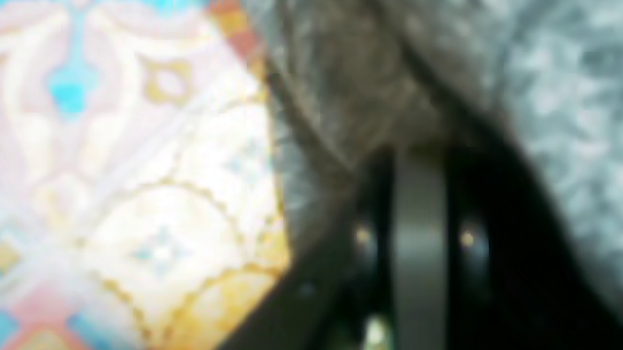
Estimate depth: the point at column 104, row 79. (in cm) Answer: 16.2 centimetres
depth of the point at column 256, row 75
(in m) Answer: 0.161 metres
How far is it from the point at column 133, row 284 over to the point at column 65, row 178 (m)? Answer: 0.029 metres
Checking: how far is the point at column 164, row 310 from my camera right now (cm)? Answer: 14.2 centimetres
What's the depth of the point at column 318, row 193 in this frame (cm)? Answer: 14.8 centimetres
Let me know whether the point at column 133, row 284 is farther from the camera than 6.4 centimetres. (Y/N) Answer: Y
